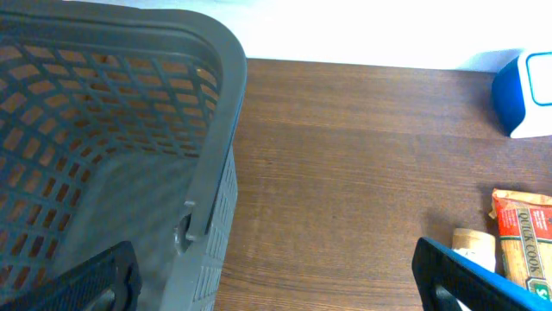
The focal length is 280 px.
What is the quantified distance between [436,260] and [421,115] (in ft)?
1.61

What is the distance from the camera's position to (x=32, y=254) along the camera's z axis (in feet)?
1.18

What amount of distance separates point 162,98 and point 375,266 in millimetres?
363

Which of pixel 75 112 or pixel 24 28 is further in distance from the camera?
pixel 75 112

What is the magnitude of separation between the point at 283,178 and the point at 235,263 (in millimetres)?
151

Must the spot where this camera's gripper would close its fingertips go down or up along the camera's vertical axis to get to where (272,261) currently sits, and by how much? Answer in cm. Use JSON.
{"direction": "down", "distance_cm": 12.0}

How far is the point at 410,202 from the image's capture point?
44.1cm

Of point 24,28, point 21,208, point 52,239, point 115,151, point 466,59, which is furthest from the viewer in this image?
point 466,59

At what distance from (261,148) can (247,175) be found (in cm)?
5.6

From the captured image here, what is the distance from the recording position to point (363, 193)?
1.474ft

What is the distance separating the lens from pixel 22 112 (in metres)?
0.32

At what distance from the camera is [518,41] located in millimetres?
470

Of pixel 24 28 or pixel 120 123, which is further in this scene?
pixel 120 123

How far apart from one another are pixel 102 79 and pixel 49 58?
49 millimetres

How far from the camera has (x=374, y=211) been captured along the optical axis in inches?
17.22

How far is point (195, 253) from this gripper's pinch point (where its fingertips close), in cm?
7.8

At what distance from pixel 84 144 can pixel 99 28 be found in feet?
0.81

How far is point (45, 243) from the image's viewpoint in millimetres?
370

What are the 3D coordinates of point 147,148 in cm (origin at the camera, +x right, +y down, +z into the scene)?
(-21.1, -1.3, 45.2)

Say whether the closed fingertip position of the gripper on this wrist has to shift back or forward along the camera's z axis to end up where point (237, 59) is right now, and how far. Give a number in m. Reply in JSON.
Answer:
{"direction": "forward", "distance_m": 0.108}

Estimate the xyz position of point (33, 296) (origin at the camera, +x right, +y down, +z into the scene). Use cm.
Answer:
(-5.6, 3.2, 6.4)

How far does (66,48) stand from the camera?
263 mm

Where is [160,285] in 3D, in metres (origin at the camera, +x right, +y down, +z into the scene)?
(-0.164, 0.182, 0.392)

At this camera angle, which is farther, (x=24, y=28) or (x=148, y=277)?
(x=148, y=277)

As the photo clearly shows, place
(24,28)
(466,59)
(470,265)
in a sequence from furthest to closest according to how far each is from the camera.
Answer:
1. (466,59)
2. (24,28)
3. (470,265)

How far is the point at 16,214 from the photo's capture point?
33.6 centimetres

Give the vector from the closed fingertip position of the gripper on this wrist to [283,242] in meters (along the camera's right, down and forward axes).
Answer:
(0.010, 0.095, 0.327)
